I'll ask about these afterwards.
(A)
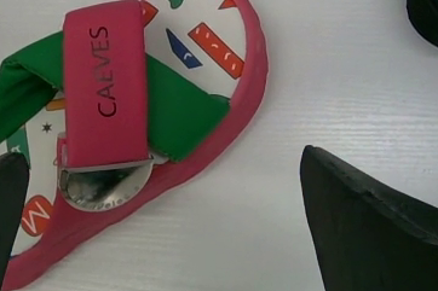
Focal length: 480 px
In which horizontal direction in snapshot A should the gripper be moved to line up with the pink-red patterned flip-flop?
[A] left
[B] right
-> [A] left
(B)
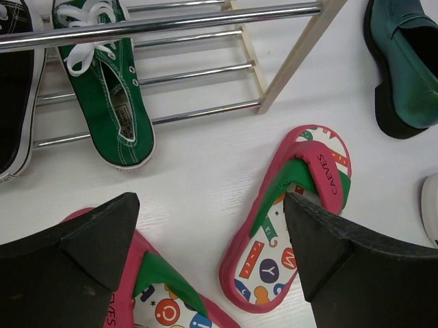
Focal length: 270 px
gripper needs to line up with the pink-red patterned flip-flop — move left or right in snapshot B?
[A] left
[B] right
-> [B] right
